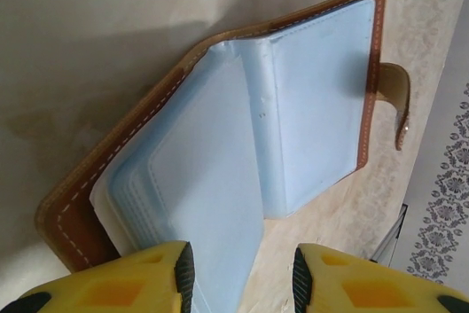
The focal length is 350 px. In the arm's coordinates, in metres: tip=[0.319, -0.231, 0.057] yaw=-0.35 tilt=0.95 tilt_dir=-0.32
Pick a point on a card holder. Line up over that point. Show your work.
Card holder: at (317, 111)
Spot straight below the gripper: (189, 229)
Gap right in the picture ≈ 0.074 m
Gap up in the picture ≈ 0.015 m
Picture right, in the arm's axes = (cos(yaw), sin(yaw)) = (cos(-0.35), sin(-0.35)) = (0.939, -0.343)
Picture up, in the arm's axes = (-sin(yaw), cos(yaw)) = (0.343, 0.939)
Move = gap right × picture right + gap up × picture up = 0.074 × (0.939, -0.343) + 0.015 × (0.343, 0.939) = (0.075, -0.011) m
Goal = tip + move = (0.319, -0.231) + (0.075, -0.011) = (0.394, -0.242) m
Length of the move = √(0.075² + (-0.011)²) = 0.076 m
Lined up to begin with (within 0.02 m)? 0.076 ≥ 0.02, so no
